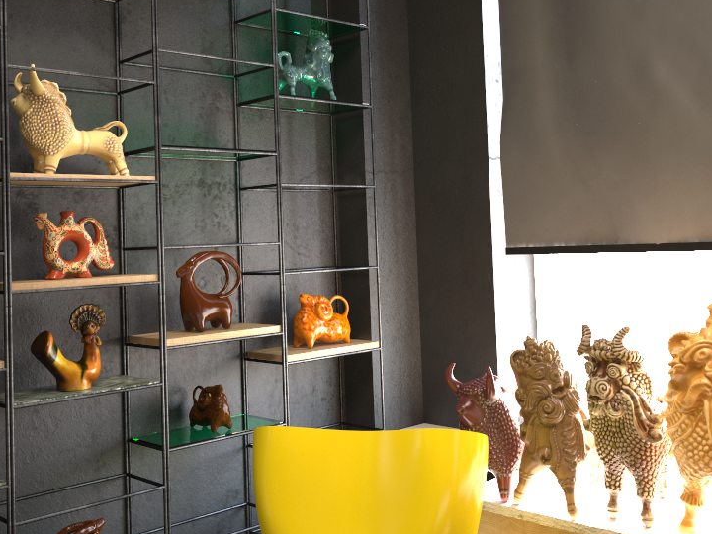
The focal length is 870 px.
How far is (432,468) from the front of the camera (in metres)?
2.25

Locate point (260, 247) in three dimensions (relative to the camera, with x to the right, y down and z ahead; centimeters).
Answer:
(-38, -8, 359)

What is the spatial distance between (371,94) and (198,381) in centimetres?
134

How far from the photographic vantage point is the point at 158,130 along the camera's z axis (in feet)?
9.77

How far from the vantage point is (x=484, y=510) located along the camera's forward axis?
9.55ft

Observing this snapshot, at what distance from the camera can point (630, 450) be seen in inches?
98.2

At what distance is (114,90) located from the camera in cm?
316

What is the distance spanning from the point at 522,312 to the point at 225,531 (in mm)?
1473

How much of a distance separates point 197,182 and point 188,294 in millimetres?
473

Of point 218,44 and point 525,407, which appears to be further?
point 218,44

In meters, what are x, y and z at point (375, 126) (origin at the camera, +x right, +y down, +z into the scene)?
(0.08, -0.61, 3.76)

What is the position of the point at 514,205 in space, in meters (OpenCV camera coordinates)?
(0.64, -0.25, 3.50)

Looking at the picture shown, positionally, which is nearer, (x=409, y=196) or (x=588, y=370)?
(x=588, y=370)

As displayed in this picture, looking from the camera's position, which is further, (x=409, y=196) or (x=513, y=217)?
(x=409, y=196)

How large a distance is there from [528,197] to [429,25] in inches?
37.1

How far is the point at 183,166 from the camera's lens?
335 cm

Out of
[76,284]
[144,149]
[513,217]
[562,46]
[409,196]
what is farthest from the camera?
[409,196]

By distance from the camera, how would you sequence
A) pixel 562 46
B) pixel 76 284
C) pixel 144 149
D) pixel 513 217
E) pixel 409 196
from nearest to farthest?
pixel 76 284 < pixel 144 149 < pixel 562 46 < pixel 513 217 < pixel 409 196

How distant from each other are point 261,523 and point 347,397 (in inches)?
59.3

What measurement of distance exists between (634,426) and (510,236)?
47.9 inches

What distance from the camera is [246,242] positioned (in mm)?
3540

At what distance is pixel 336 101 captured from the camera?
3.50 m

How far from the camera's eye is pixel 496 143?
11.9 feet
